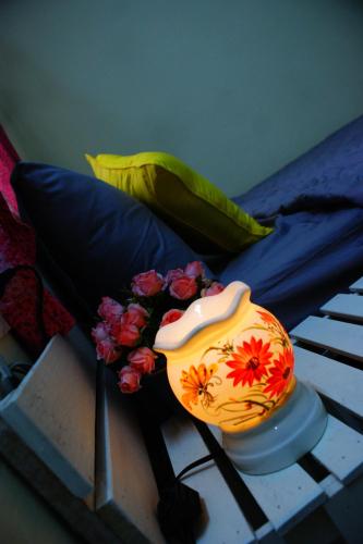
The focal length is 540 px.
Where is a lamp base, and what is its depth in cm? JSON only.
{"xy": [279, 434], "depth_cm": 56.7}
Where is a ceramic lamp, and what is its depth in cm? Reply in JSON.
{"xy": [241, 380], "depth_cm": 55.2}
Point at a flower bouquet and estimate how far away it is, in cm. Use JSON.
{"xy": [145, 322], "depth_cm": 69.2}
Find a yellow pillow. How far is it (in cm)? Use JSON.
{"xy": [180, 200], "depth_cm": 93.7}
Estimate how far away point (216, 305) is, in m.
0.561
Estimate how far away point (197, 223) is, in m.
0.969
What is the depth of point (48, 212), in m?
0.827
